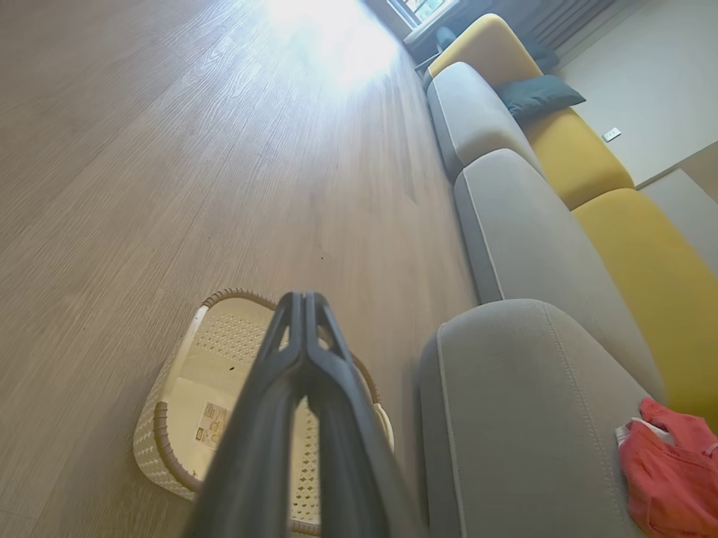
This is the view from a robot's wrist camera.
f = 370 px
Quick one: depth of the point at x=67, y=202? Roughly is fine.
49 cm.

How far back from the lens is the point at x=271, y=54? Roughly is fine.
123 cm.

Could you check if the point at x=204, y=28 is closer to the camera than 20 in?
No.

